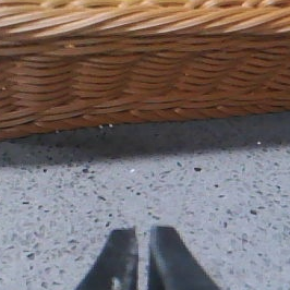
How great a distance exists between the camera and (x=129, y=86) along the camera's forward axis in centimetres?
22.4

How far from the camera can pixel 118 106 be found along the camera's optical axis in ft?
0.774

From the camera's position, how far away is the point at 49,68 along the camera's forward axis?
0.202 metres

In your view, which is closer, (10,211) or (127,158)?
(10,211)

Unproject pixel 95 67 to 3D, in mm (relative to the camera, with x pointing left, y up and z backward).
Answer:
(19, 30, -205)

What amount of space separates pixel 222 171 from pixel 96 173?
0.175ft

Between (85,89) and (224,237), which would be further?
(85,89)

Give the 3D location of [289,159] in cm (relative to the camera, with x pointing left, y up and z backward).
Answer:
(-6.4, -0.6, -23.7)

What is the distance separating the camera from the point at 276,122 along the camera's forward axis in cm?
26.1

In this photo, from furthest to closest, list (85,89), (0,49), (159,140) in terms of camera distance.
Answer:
(159,140) > (85,89) > (0,49)

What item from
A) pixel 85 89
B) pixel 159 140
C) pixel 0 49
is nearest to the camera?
pixel 0 49

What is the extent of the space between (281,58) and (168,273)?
154 millimetres

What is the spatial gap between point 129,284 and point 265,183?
147 millimetres

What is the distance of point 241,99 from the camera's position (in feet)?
0.819

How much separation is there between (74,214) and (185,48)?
7.5 centimetres

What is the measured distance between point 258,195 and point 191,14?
0.078 metres

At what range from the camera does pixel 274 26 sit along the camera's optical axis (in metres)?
0.195

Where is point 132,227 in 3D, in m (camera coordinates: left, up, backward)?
(0.005, -0.030, -0.198)

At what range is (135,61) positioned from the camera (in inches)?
8.13

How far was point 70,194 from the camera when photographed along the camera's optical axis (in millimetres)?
208

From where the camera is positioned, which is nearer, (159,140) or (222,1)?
(222,1)

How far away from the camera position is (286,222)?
20.5 cm

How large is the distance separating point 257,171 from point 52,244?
93mm
